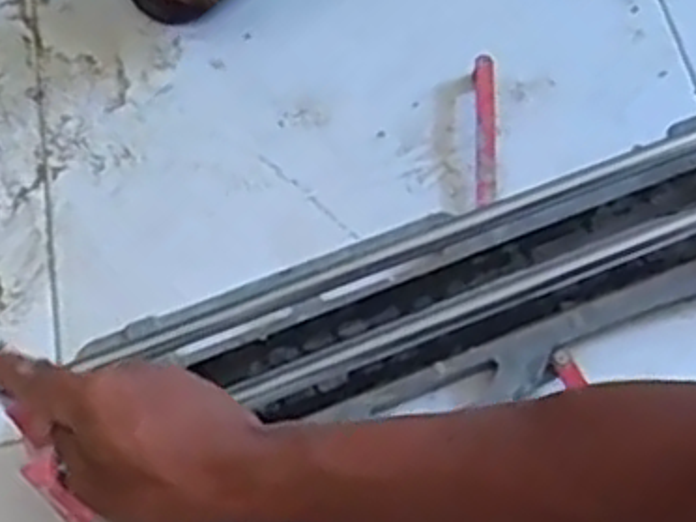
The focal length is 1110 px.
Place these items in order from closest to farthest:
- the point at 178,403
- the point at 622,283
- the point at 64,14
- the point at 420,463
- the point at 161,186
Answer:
1. the point at 420,463
2. the point at 178,403
3. the point at 622,283
4. the point at 161,186
5. the point at 64,14

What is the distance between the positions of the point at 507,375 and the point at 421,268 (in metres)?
0.102

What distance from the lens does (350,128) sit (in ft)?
2.821

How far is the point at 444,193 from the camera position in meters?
0.811

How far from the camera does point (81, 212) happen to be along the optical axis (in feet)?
2.741

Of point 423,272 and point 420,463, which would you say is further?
point 423,272

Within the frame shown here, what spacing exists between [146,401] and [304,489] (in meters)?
0.089

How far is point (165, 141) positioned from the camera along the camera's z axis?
85.8cm

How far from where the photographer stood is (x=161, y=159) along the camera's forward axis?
2.798 ft

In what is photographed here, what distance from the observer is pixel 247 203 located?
82.8cm

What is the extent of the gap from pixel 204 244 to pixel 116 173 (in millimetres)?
98

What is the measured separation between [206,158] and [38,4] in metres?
0.215

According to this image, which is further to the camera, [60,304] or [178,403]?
[60,304]

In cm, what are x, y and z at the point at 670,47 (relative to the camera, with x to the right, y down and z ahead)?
(25.8, -17.1, 86.4)

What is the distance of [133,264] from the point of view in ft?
2.637

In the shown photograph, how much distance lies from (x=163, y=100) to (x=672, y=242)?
401mm

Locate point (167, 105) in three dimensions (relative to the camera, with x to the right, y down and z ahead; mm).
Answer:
(-137, -120, 870)

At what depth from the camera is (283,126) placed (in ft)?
2.833

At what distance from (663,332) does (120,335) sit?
0.366m

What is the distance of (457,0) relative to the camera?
2.941ft

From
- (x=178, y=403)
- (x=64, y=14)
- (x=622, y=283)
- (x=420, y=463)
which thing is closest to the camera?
(x=420, y=463)

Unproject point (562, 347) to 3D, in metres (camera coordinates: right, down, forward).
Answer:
(0.143, 0.057, 0.733)

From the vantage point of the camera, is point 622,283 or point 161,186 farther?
point 161,186
